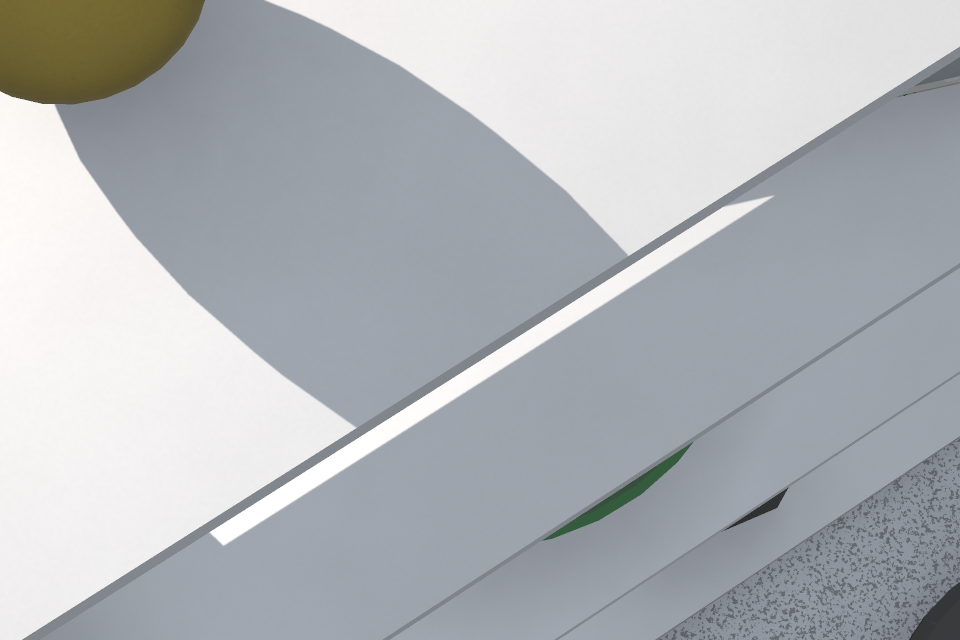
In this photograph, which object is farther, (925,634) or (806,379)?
(925,634)

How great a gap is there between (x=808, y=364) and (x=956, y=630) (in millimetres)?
357

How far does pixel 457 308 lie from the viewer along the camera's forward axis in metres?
0.342

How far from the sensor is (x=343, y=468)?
518mm

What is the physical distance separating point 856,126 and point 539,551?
0.206m

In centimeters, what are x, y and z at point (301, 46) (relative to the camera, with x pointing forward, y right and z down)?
(35.5, -2.9, -4.4)

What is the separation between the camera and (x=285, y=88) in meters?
0.353

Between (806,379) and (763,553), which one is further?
(763,553)

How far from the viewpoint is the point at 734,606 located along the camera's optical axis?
2.864 ft

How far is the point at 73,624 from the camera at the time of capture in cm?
50.7

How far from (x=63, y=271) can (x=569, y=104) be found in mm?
84

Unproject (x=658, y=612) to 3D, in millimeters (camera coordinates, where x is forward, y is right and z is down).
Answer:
(867, 70, 115)

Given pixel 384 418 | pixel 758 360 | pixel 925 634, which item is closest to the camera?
pixel 384 418

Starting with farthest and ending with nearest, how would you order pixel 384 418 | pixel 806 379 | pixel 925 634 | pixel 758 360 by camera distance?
pixel 925 634 > pixel 806 379 > pixel 758 360 > pixel 384 418

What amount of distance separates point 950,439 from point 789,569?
84 millimetres

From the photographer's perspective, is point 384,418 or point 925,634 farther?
point 925,634

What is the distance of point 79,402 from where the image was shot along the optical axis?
33.7 cm

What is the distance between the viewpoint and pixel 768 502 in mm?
857

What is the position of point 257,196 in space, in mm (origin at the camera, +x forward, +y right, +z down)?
(347, -35, -19)

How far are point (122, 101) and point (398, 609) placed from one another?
189 mm

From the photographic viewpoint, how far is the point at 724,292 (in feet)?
1.740

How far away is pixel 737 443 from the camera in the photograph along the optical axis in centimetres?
70.3

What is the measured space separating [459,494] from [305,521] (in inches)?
1.43
